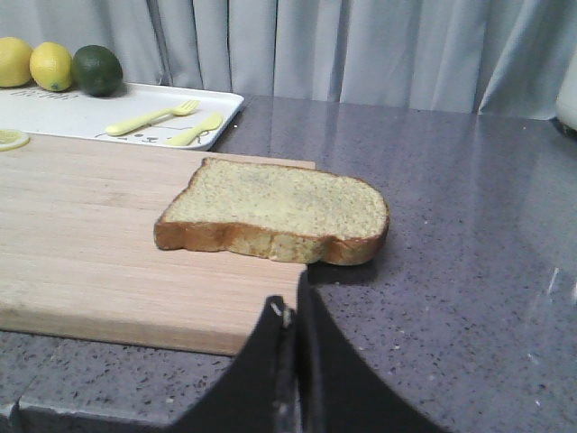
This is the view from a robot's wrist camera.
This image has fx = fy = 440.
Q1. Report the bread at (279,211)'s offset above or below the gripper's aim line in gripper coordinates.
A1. down 3.2 cm

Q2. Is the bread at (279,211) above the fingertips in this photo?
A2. yes

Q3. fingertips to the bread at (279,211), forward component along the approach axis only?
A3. 16.7 cm

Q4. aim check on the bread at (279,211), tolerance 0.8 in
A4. no

